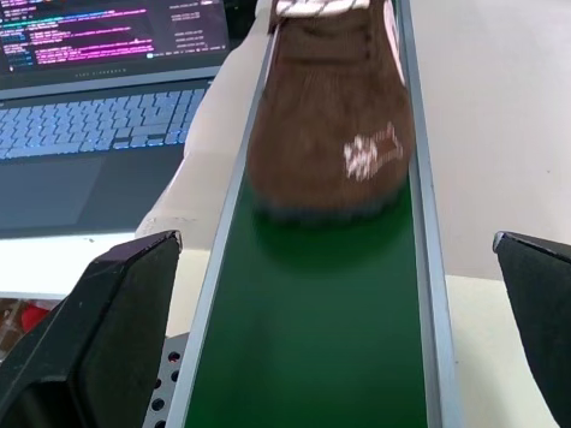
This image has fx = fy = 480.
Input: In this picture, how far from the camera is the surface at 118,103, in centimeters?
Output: It's 50.4 cm away.
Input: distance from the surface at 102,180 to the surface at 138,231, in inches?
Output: About 6.9 in, straight-line.
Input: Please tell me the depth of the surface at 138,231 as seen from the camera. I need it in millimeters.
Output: About 280 mm from the camera.
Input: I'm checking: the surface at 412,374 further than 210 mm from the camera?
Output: No.
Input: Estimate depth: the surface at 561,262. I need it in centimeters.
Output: Around 8.0 cm.
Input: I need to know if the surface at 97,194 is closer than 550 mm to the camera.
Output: Yes.
